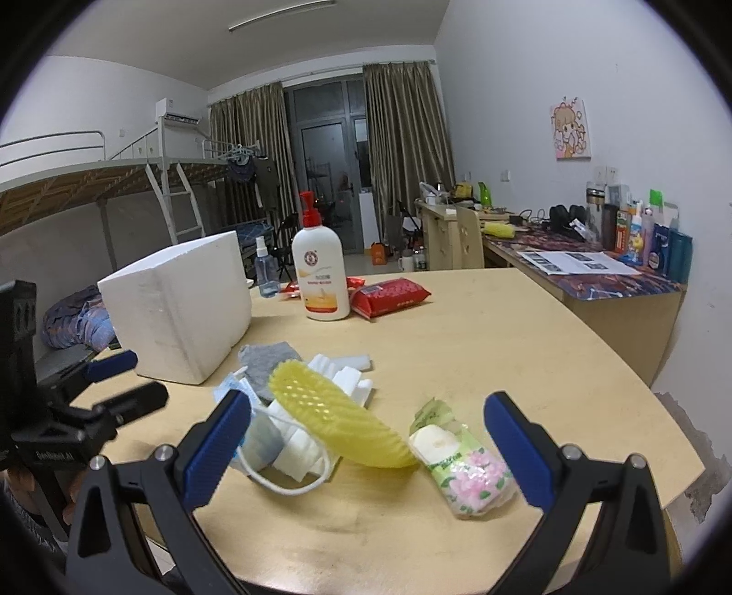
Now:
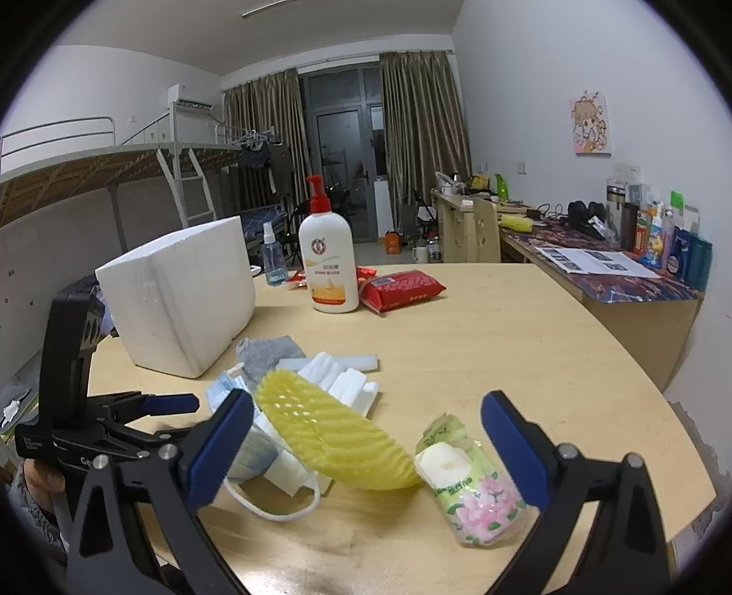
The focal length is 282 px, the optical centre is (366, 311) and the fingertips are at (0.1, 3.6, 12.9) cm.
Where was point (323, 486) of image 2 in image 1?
[327, 471]
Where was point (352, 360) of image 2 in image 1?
[346, 361]
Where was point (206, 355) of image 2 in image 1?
[208, 362]
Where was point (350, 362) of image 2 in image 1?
[345, 362]
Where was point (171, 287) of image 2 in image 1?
[175, 297]
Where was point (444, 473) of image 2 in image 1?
[435, 451]
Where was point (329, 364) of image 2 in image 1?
[326, 365]
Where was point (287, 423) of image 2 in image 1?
[294, 412]
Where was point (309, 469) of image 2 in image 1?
[314, 455]
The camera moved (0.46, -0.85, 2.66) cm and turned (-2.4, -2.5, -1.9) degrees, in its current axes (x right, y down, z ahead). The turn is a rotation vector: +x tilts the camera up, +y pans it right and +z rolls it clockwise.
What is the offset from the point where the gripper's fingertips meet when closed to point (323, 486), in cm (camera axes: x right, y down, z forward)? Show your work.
Same point in image 1: (327, 471)
Lens distortion: too large to triangulate
Estimated depth ≈ 16.9 cm
Right of the camera ≈ -3.1 cm
Down from the camera ≈ 12.4 cm
From the fingertips = (right, down, depth) − fingertips = (-3.1, 12.4, 16.9) − (0.1, 3.6, 12.9) = (-3.2, 8.8, 4.0) cm
Between the fingers? no
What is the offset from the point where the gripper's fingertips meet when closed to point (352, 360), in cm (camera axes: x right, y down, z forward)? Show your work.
Same point in image 1: (346, 361)
Lens distortion: small
Without the rotation = (346, 361) rotated by (2.4, 2.5, 1.9) degrees = (357, 348)
Parallax in y = 348 − 360 = -12 px
Pixels from centre = 348 − 311 = 37 px
Depth = (focal length × move down − pixels from centre × move ahead) / parallax = (282 × (-0.85) − 37 × 2.66) / (-12) = (-239.7 − 98.42) / (-12) = -338.12 / (-12) = 28.2 cm
Right of the camera = (x − centre x) × depth / focal length = (352 − 366) × 28.2 / 282 = -1.4 cm
Down from the camera = (y − centre y) × depth / focal length = (360 − 311) × 28.2 / 282 = 4.9 cm
From the fingertips = (right, down, depth) − fingertips = (-1.4, 4.9, 28.2) − (0.1, 3.6, 12.9) = (-1.5, 1.3, 15.3) cm
Between the fingers? no
